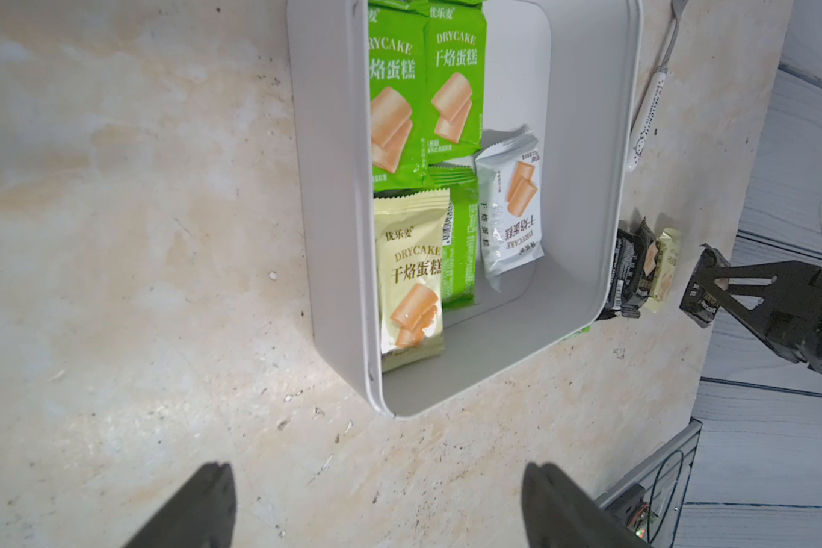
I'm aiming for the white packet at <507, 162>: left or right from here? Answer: The answer is right.
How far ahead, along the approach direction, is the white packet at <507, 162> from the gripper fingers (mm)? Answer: About 168 mm.
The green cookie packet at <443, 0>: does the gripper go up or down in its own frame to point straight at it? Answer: You'd move up.
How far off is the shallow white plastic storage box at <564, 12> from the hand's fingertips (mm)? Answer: The gap is 249 mm.
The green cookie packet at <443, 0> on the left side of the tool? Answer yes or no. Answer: No.
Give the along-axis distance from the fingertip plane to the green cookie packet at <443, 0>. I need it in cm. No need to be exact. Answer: Approx. 15 cm.
